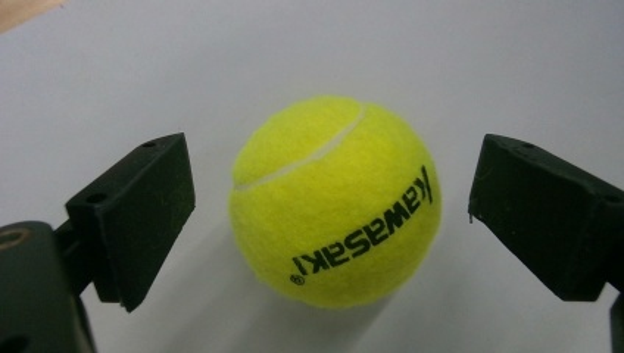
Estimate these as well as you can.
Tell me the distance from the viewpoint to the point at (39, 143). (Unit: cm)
13.8 cm

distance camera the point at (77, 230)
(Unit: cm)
6.2 cm

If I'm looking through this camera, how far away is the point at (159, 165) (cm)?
7.9 cm

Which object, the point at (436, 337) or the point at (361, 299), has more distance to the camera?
the point at (436, 337)

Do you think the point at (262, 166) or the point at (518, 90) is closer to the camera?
the point at (262, 166)

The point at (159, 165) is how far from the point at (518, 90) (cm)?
17.6 cm

